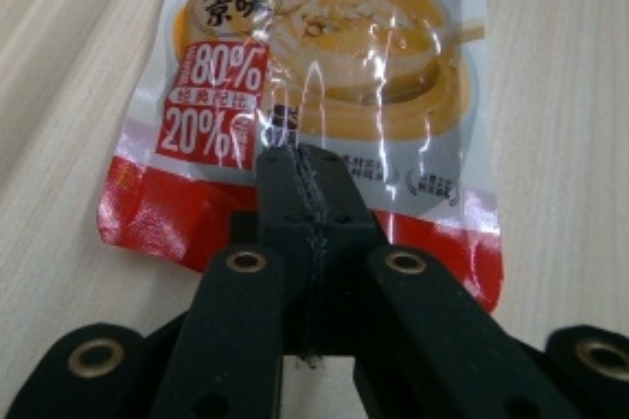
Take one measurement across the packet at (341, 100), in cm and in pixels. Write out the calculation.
Physical size ≈ 9.1 cm
Opposite edges: (132, 100), (478, 100)
Size in the image = 478 - 132 = 346 px
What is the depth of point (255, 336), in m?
0.055
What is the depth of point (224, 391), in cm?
4.7
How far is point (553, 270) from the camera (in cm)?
11.9
